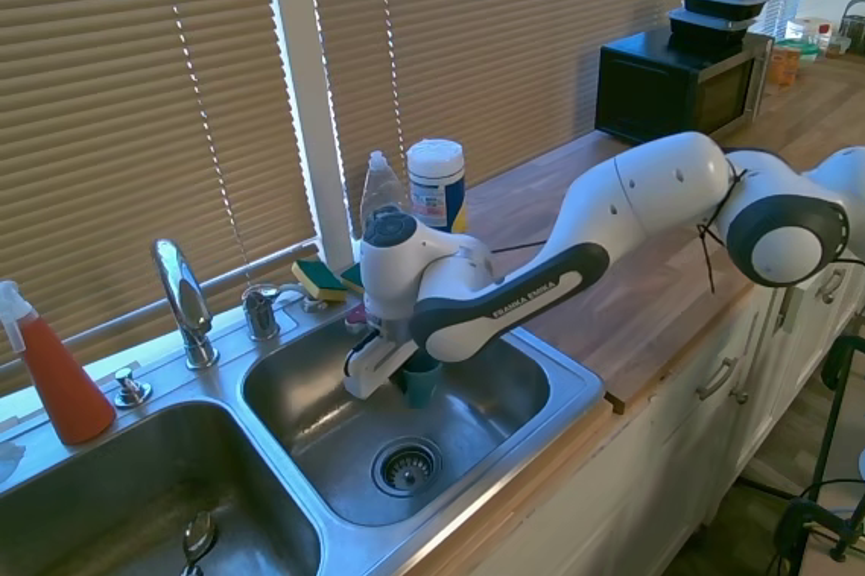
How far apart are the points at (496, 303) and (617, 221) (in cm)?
16.9
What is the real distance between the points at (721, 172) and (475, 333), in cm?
33.5
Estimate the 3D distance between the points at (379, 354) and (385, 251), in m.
0.179
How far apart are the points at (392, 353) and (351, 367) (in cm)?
7.2
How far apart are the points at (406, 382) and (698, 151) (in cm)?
58.8
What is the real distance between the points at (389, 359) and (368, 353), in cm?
5.3
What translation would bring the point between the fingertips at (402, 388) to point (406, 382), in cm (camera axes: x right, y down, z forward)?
1.0, -1.5, -1.9
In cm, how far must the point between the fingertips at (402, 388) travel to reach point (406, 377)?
3.7
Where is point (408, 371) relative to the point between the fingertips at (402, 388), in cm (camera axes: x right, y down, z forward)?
1.4, -3.5, -3.0
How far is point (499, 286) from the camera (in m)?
0.716
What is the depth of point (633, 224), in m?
0.696
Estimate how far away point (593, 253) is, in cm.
69.1
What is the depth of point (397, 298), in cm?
80.8
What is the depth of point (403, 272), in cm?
78.4
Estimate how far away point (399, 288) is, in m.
0.796
